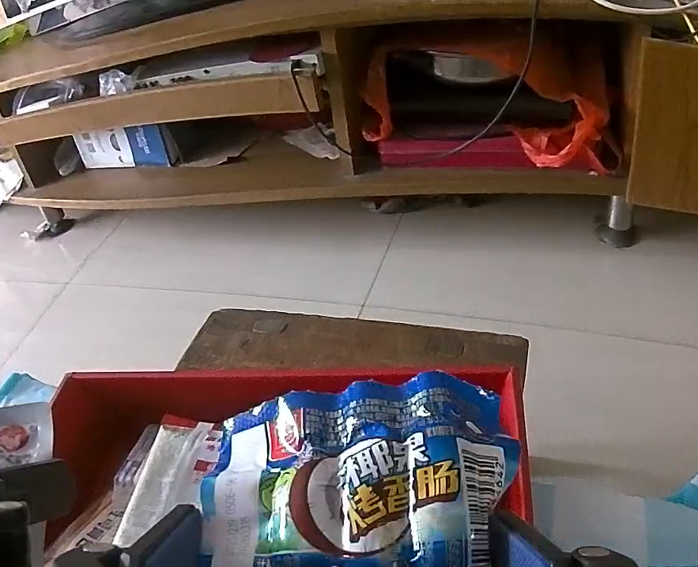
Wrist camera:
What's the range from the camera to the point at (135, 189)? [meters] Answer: 0.993
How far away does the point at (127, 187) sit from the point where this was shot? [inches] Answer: 39.6
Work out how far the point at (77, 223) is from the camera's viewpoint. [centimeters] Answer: 119.4
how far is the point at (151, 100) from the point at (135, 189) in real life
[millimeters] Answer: 211
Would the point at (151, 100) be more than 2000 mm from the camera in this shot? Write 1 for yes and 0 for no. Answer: 0
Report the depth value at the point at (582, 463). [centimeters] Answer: 59.0
